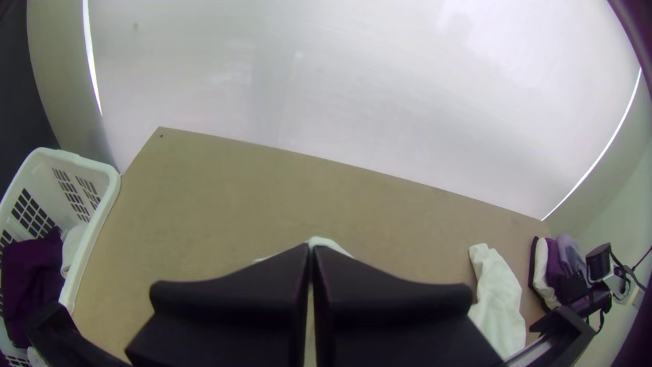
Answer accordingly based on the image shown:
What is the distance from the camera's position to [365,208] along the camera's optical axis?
14.82 inches

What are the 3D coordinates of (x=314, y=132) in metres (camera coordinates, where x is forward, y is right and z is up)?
(0.520, 0.010, 0.124)

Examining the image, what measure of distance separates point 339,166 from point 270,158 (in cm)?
12.4

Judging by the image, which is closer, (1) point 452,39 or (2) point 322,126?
(1) point 452,39

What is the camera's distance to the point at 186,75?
424mm

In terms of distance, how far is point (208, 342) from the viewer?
37 millimetres

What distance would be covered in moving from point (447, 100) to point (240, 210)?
46.4 centimetres

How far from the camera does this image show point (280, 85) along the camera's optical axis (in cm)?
44.1

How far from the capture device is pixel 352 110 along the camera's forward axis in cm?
47.1

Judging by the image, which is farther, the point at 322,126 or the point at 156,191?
the point at 322,126

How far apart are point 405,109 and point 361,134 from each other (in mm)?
116

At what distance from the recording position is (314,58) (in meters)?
0.395

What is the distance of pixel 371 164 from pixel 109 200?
560 mm

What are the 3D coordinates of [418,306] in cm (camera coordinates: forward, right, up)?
(4.0, 2.2, -2.4)

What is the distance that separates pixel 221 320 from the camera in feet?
0.135

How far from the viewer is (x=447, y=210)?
42.2 centimetres

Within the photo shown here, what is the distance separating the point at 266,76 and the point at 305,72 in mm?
79

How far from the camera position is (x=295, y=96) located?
0.457m

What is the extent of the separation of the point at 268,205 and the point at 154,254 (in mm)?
178

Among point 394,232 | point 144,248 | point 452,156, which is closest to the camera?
point 144,248

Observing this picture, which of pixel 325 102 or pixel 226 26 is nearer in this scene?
pixel 226 26

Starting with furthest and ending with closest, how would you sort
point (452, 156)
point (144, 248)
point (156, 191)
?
point (452, 156)
point (156, 191)
point (144, 248)

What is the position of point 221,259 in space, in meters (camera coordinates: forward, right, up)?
(0.269, -0.110, -0.089)
